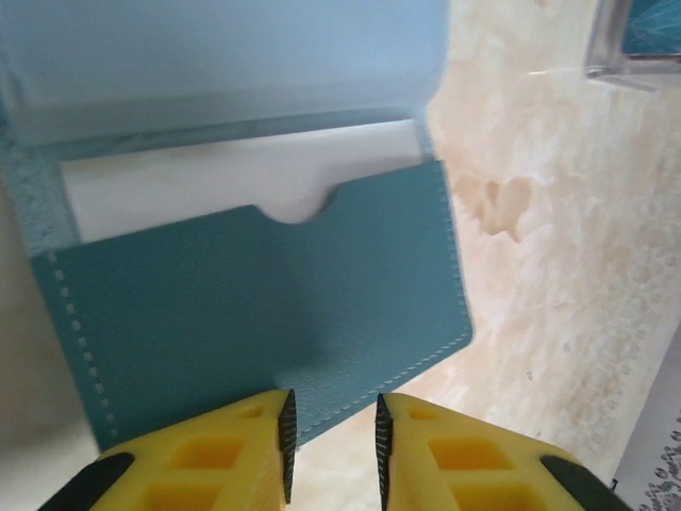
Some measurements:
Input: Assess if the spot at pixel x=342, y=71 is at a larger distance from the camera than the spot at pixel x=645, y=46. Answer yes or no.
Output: No.
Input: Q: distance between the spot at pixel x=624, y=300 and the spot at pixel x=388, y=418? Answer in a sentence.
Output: I'd say 0.360 metres.
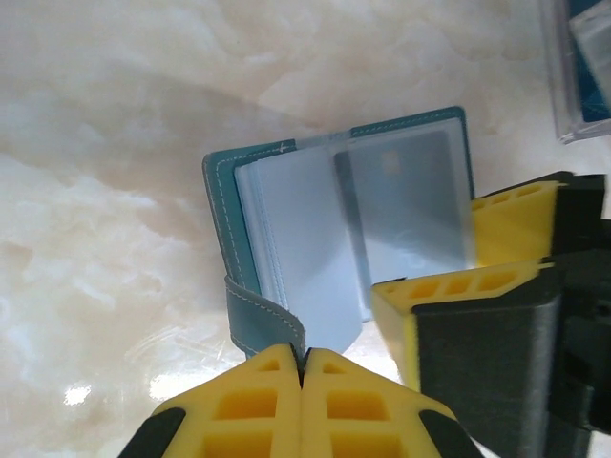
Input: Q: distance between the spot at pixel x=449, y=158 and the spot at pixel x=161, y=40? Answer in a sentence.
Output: I'd say 0.136 metres.
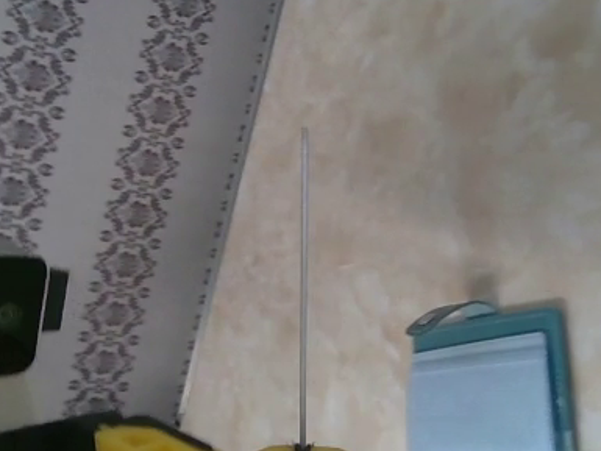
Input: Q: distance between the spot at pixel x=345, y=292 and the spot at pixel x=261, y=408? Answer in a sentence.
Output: I'd say 0.149 metres.
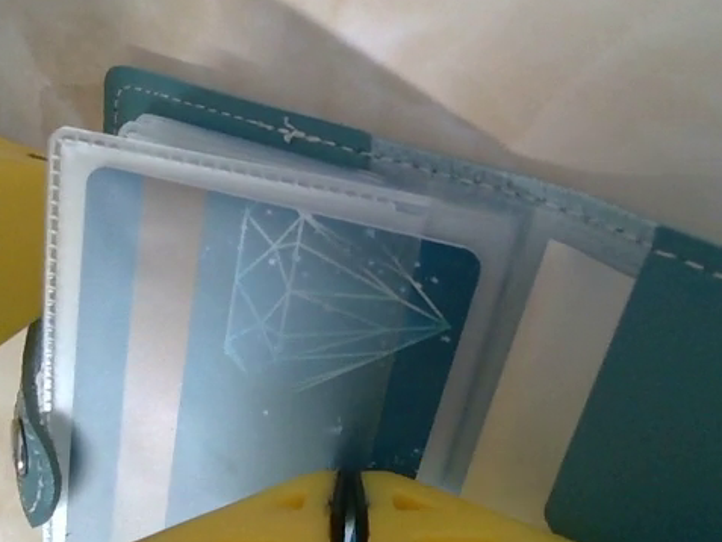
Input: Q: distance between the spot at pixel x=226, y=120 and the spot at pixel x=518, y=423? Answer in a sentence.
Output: I'd say 0.067 metres.
